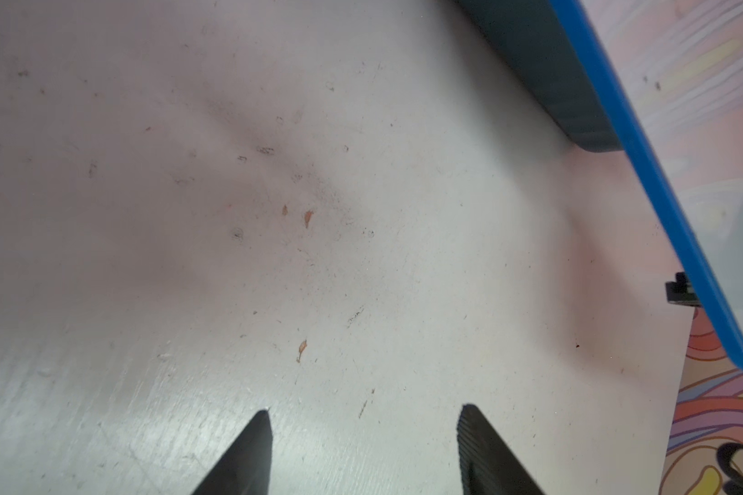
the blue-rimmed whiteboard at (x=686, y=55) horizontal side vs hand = right
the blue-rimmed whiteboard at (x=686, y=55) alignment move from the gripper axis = right 14.4 cm; up 10.2 cm
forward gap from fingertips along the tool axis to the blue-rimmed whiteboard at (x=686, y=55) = 9.3 cm
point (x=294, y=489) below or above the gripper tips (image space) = below
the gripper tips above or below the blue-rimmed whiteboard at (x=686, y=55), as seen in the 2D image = below
